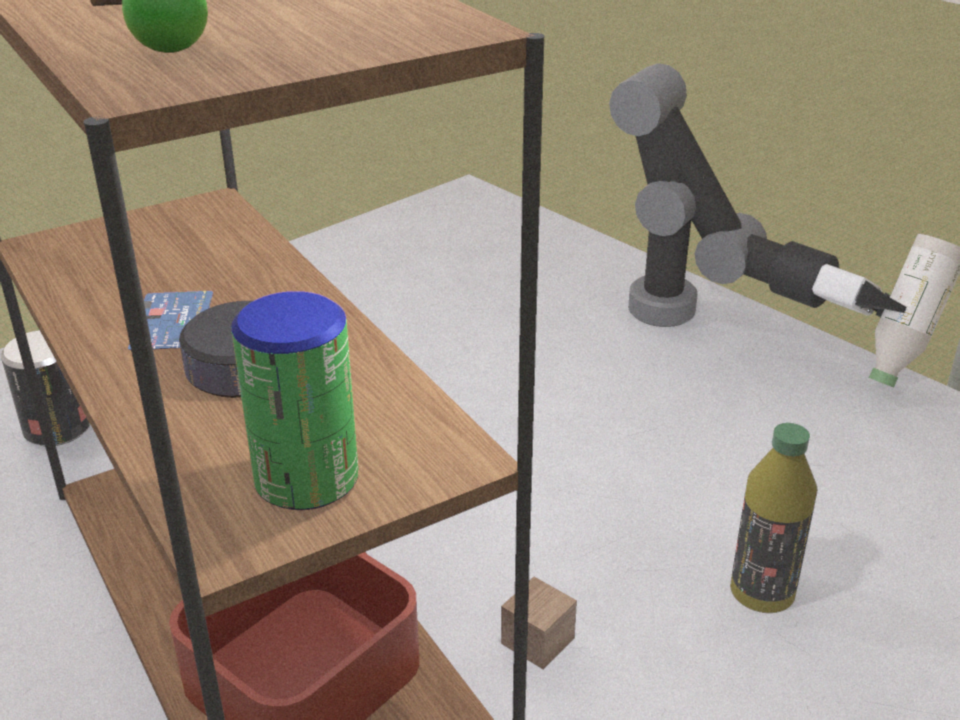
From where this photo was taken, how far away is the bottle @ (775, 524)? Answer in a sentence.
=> The camera is separated from the bottle @ (775, 524) by 0.958 m.
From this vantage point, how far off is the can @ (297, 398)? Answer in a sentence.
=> From the viewpoint of this photo, the can @ (297, 398) is 0.636 m away.
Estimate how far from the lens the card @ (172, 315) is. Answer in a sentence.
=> The z-distance from the camera to the card @ (172, 315) is 0.882 m.
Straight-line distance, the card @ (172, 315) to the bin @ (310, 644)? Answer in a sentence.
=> A straight line from the card @ (172, 315) to the bin @ (310, 644) would be 0.307 m long.
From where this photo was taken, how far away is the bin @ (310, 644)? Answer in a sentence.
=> The camera sees the bin @ (310, 644) at a depth of 0.960 m.
